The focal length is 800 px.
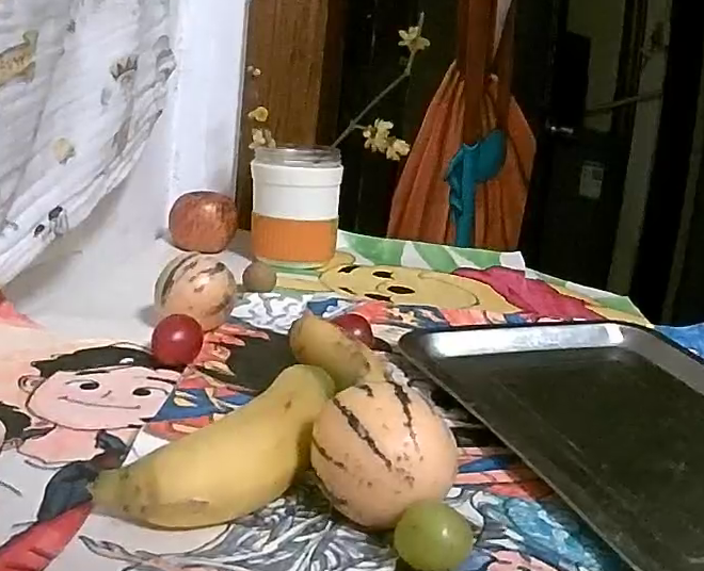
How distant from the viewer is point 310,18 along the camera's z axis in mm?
779

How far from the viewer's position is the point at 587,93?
263.4 centimetres

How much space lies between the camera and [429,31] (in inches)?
44.94

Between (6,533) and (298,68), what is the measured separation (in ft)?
2.06

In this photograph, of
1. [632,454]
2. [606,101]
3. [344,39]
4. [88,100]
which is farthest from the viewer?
[606,101]

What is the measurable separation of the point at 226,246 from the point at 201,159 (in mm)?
111

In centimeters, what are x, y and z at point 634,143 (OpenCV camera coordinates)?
(97.9, -52.8, 261.1)

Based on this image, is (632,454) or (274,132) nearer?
(632,454)

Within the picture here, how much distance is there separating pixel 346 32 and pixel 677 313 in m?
1.93

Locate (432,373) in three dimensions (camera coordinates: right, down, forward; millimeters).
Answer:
(47, 50, 457)

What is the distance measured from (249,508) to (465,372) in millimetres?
244

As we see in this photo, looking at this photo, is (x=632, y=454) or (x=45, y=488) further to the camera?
(x=632, y=454)

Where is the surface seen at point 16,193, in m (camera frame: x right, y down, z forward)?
(-0.187, -0.059, 0.422)

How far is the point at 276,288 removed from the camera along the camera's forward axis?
0.65 meters

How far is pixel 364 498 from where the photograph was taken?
26.9cm

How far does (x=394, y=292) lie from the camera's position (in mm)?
702

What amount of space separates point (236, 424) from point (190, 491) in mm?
36

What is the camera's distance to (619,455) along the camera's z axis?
1.294 feet

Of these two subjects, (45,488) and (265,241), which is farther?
(265,241)

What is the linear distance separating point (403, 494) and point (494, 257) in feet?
1.88

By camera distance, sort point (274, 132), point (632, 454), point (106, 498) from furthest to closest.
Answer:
point (274, 132) > point (632, 454) > point (106, 498)

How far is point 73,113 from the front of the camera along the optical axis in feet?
1.63

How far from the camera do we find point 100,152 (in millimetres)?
519
